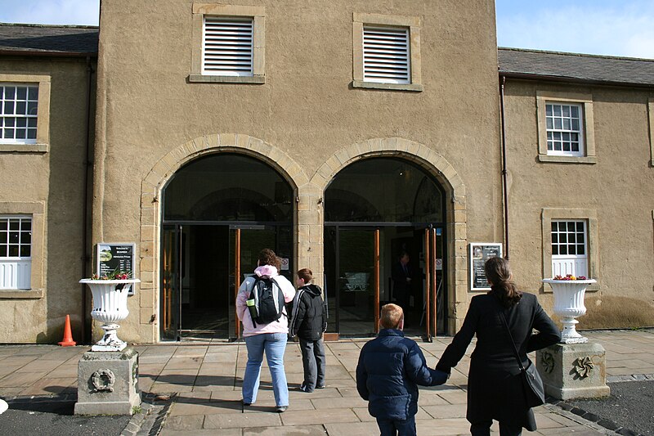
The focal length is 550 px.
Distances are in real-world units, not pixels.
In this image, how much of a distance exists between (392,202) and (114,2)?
6.80 m

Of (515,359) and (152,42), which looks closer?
(515,359)

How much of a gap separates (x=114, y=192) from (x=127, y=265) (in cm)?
140

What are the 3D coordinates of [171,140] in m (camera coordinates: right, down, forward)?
(-3.00, -1.50, 10.67)

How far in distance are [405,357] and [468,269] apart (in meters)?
7.53

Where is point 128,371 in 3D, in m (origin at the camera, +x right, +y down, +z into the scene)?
(-2.26, 1.75, 6.30)

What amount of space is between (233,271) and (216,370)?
2.81 m

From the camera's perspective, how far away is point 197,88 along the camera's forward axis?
10797mm

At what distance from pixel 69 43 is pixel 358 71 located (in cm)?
626

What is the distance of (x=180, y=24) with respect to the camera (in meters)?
10.9

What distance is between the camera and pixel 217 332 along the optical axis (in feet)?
37.5

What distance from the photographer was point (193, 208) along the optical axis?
36.1 ft

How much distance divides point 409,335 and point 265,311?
570 cm

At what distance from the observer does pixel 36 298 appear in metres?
10.5

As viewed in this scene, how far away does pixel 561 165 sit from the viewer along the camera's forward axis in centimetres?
1221

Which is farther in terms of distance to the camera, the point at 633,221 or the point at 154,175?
the point at 633,221

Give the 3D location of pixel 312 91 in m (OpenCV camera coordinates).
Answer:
(-0.29, -2.53, 11.02)

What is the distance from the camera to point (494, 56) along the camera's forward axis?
11.7m

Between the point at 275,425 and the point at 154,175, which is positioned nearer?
the point at 275,425

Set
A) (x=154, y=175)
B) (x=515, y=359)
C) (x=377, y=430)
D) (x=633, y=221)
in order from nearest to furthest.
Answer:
1. (x=515, y=359)
2. (x=377, y=430)
3. (x=154, y=175)
4. (x=633, y=221)

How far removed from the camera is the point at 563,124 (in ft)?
40.9

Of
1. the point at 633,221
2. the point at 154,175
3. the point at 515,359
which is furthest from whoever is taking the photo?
the point at 633,221

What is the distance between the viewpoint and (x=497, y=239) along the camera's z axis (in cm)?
1144
